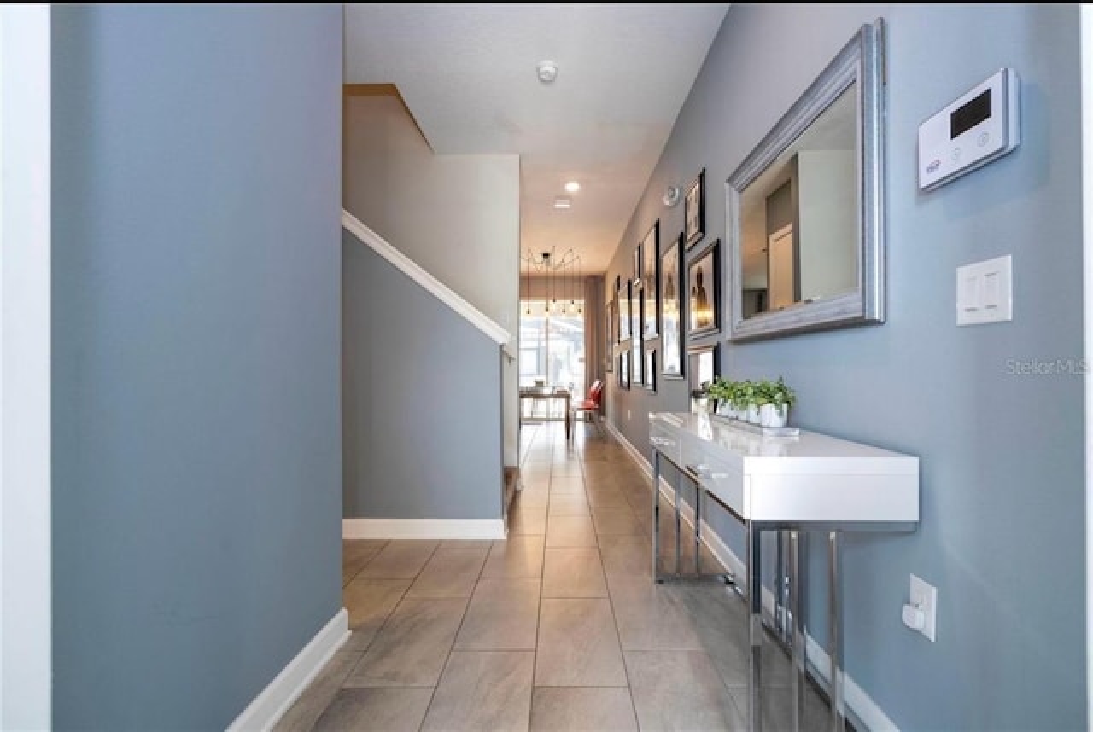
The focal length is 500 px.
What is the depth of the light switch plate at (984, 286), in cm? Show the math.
Edge pixels: (984, 260), (984, 324)
Actual size ≈ 12.7 cm
Size in the image = 324 − 260 = 64 px
Depth = focal length × actual size ÷ size in the image = 500 × 12.7 ÷ 64 = 99.2 cm
